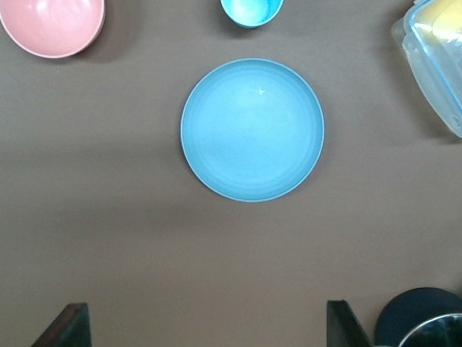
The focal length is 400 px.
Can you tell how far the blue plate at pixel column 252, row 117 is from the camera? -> 58 cm or so.
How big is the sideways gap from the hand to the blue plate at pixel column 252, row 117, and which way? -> 4 cm right to line up with the blue plate at pixel column 252, row 117.
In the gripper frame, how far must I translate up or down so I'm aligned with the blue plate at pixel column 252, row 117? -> The blue plate at pixel column 252, row 117 is 7 cm up.
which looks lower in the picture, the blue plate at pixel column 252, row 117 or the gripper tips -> In the picture, the gripper tips appear lower than the blue plate at pixel column 252, row 117.
